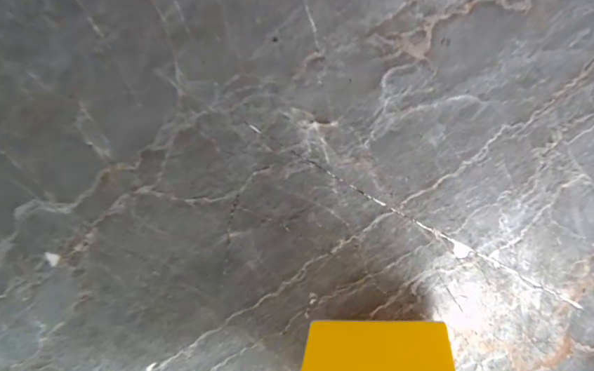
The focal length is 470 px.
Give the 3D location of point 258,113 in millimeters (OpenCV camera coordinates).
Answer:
(-7, -15, 105)

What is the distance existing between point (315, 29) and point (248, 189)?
0.036 meters

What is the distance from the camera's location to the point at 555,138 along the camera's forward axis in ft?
0.330

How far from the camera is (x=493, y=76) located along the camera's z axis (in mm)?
98

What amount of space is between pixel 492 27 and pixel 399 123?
28mm

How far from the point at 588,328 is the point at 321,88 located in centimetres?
9.0

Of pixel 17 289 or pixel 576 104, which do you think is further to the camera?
pixel 17 289

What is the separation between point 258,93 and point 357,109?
2.1 cm

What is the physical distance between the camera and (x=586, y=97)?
98 mm

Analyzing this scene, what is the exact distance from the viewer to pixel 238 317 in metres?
0.118

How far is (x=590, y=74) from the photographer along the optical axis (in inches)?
3.79

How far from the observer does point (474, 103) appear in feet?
0.329

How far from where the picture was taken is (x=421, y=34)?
98 millimetres

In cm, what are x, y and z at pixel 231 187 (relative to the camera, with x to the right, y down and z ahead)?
(-1.3, 0.0, 11.0)

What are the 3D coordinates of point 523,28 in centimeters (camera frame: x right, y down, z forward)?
(4.9, -3.2, 9.5)

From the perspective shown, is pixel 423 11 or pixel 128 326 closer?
pixel 423 11

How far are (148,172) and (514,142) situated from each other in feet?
0.270

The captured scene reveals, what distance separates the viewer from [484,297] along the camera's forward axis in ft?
0.368

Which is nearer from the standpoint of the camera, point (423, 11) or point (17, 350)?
point (423, 11)

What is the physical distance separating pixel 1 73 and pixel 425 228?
0.310ft

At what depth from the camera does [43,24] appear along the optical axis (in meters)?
0.104
